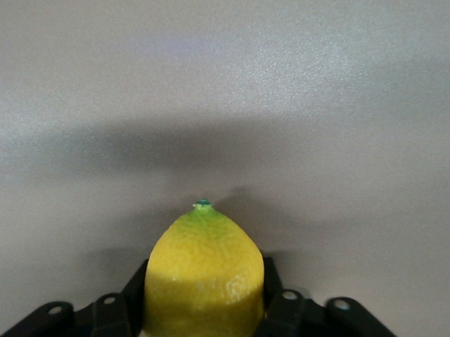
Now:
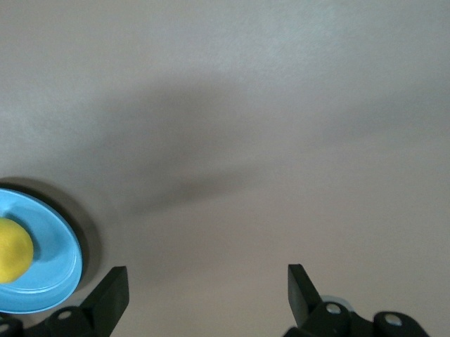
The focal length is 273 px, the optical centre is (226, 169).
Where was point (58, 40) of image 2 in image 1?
out of view
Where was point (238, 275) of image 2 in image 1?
out of view
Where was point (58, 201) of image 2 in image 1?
out of view
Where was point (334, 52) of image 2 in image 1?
out of view
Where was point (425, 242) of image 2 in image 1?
out of view
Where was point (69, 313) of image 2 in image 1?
on the gripper
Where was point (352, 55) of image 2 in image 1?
out of view
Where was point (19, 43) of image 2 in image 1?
out of view
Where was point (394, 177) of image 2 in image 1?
out of view
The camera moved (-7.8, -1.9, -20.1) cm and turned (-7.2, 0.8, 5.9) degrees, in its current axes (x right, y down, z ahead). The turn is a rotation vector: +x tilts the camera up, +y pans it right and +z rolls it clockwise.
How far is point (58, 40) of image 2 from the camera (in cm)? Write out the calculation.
Same point in image 1: out of view, so can't triangulate
Estimated depth ≈ 29.8 cm
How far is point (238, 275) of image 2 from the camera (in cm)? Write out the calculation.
Same point in image 1: out of view, so can't triangulate
Estimated depth ≈ 40.7 cm
